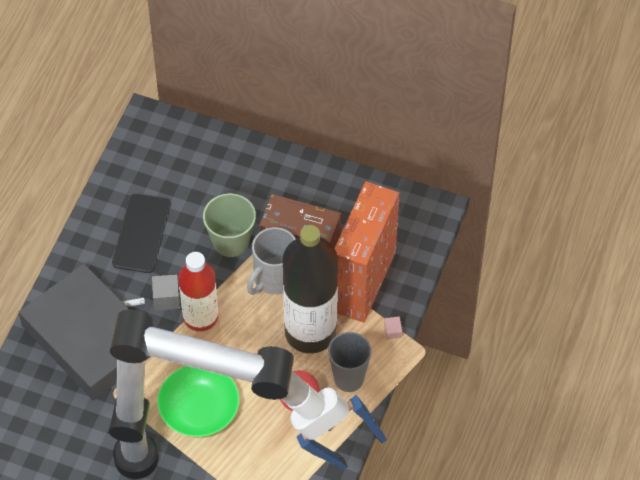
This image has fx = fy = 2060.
Straight-line distance, the mug at pixel 269,261 to the cup at pixel 349,360?
Answer:
approx 0.24 m
please estimate depth for the phone at pixel 141,233
Answer:
3.56 m from the camera.
Tell me how far into the scene the cup at pixel 349,360 sits, measured from the camera.
Answer:
I'd estimate 3.42 m.
What is the depth value of the mug at pixel 269,261?
Answer:
Depth: 3.54 m.
Find the depth of the block at pixel 393,328.
Answer:
Looks like 3.45 m.
Need depth of the point at 350,7 from the camera.
Answer:
3.48 m.
How much distance separates the camera from the point at 314,18?
Answer:
Maybe 3.54 m.
distance camera the point at 244,319
Answer:
Looks like 3.48 m.
